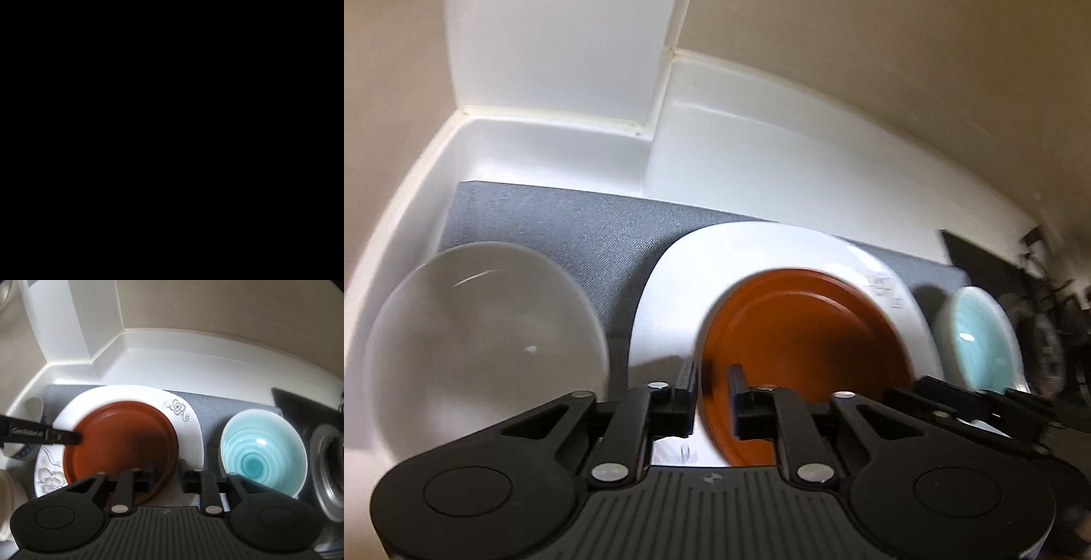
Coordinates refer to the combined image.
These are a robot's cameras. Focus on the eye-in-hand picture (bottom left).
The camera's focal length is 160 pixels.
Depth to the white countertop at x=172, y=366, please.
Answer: About 31.4 cm from the camera.
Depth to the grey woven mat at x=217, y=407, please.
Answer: About 23.5 cm from the camera.
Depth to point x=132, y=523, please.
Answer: About 4.6 cm from the camera.
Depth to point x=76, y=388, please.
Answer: About 27.6 cm from the camera.
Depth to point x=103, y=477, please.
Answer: About 8.0 cm from the camera.
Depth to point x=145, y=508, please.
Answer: About 5.6 cm from the camera.
